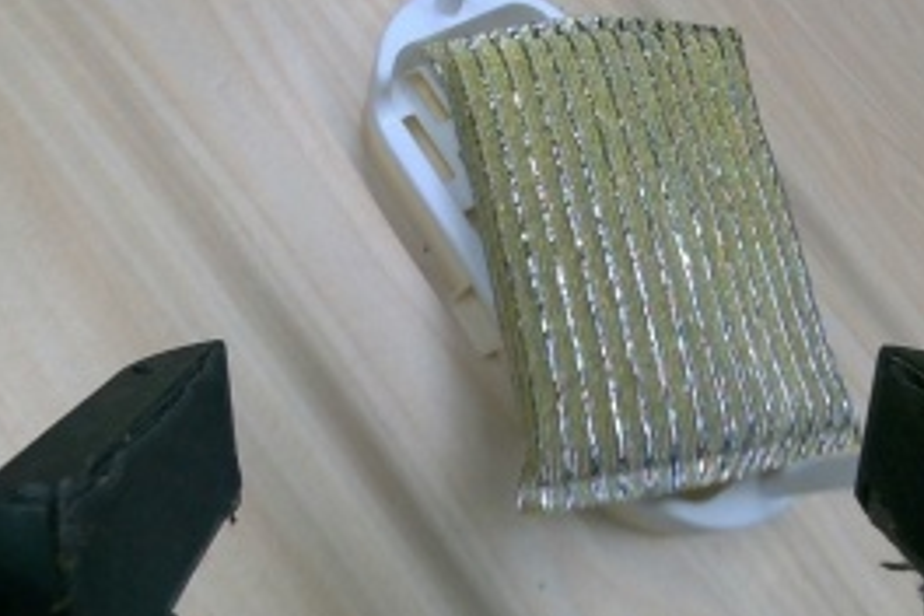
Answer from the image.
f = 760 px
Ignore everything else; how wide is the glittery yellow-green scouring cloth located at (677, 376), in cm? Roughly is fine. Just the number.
8

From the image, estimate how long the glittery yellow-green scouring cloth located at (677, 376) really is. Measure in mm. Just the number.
123

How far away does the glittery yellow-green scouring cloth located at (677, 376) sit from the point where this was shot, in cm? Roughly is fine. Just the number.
18

